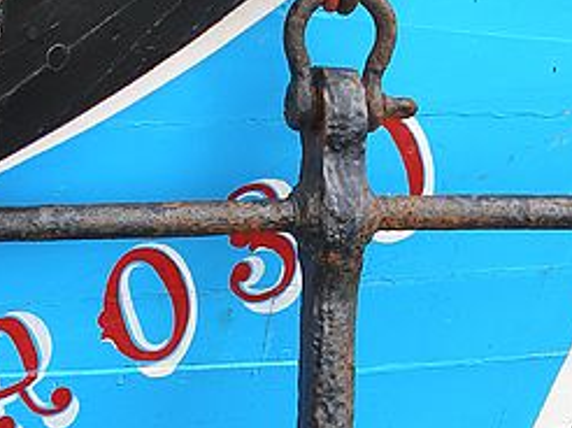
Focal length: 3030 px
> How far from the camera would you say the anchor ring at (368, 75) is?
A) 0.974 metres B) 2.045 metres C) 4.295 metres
C
